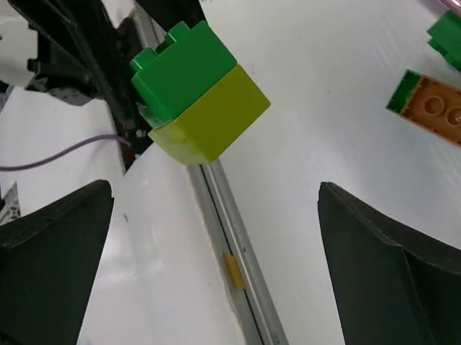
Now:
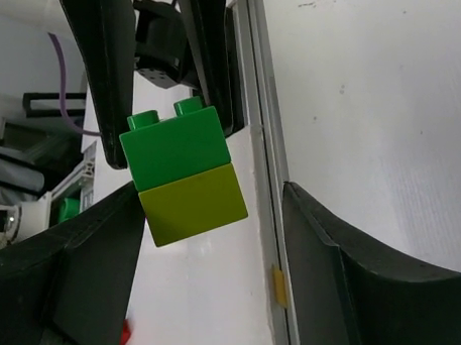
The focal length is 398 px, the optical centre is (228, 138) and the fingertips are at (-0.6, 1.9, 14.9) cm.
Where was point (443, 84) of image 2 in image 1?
[337, 45]
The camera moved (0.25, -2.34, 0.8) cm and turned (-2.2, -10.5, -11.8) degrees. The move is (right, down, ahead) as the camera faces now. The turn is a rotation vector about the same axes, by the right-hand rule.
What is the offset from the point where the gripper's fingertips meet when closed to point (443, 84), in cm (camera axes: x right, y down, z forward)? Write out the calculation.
In image 1: (337, 45)
Lens distortion: small
Corrected for the turn = (337, 45) rotated by (2.2, 10.5, 11.8) degrees = (442, 55)
Parallax in y = 55 - 84 = -29 px
Pixels from centre = 55 - 138 = -83 px
Depth = (focal length * move down - pixels from centre * move ahead) / parallax = (398 * (-2.34) - (-83) * 0.8) / (-29) = (-931.32 - (-66.4)) / (-29) = -864.92 / (-29) = 29.8 cm
Right of the camera ~ 16.3 cm
Down from the camera ~ -4.1 cm
From the fingertips = (right, down, depth) - fingertips = (16.3, -4.1, 29.8) - (-0.6, 1.9, 14.9) = (16.9, -6.0, 14.9) cm
Between the fingers? no
